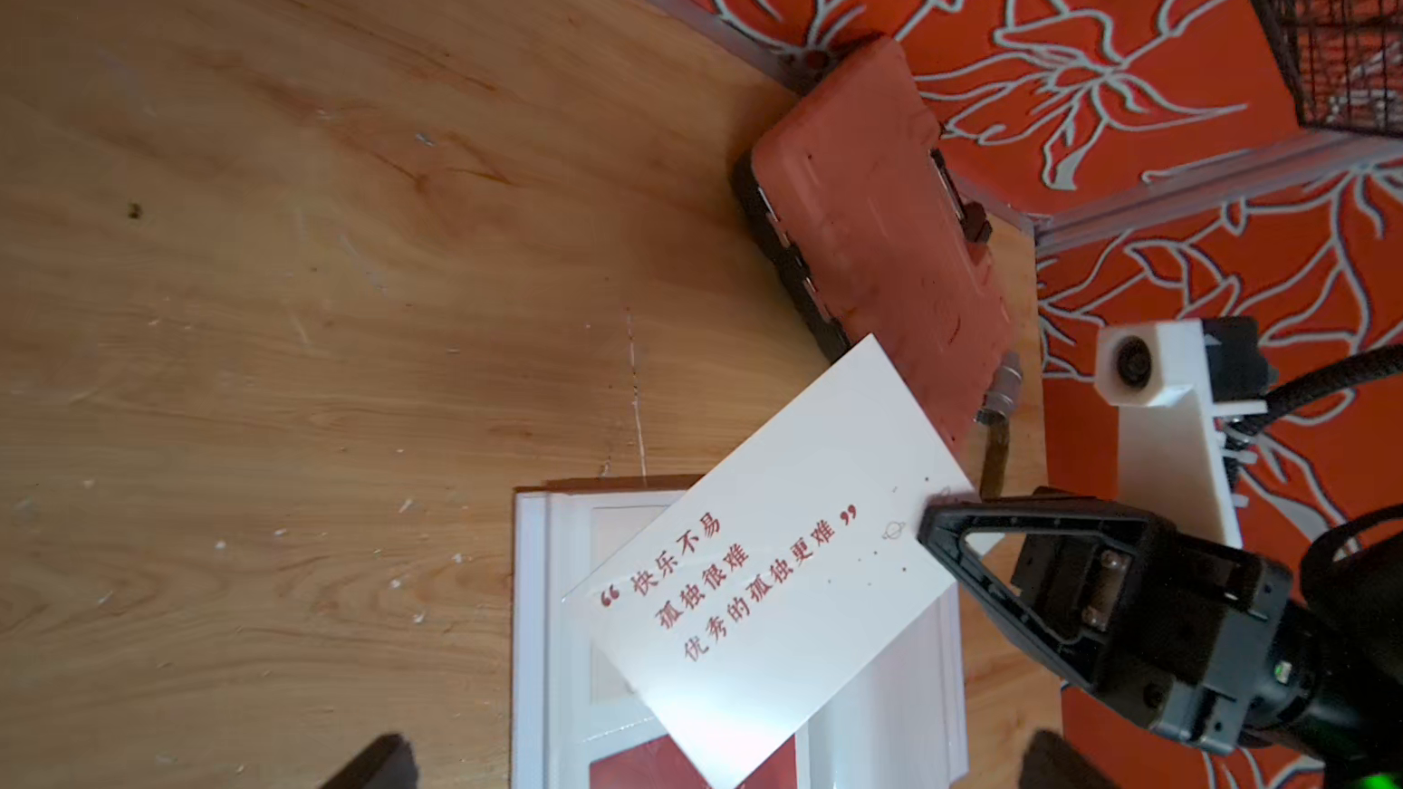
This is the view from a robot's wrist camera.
The physical width of the held white card comes out to 96 mm.
From one end to the other, the held white card is roughly 150 mm.
